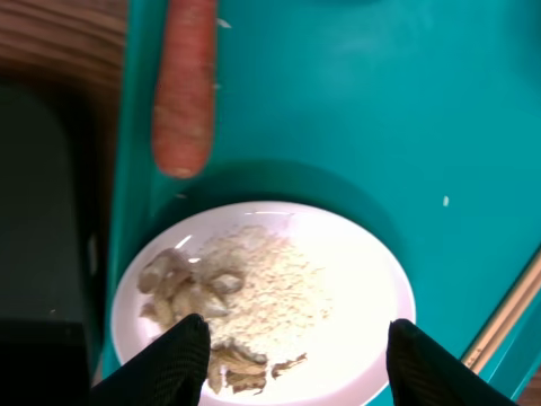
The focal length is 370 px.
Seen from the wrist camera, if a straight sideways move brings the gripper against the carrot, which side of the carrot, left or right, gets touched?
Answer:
Right
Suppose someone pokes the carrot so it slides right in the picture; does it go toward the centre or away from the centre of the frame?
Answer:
Toward the centre
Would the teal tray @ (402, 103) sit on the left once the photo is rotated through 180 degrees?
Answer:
Yes
